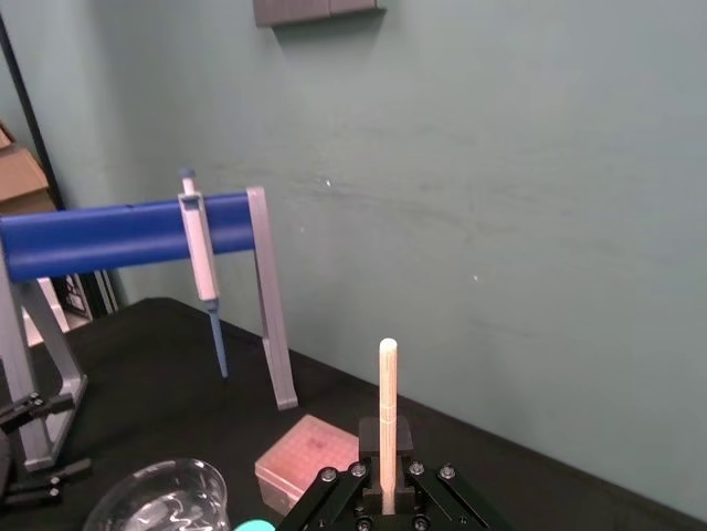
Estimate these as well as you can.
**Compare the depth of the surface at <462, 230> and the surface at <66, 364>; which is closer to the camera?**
The surface at <66, 364>.

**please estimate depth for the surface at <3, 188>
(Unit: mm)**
About 1435 millimeters.

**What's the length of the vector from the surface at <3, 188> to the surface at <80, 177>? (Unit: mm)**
About 224 millimeters.

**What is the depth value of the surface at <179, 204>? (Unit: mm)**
About 484 millimeters.

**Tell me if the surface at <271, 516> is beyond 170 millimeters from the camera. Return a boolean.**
True

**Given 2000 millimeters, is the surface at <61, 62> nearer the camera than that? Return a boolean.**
True

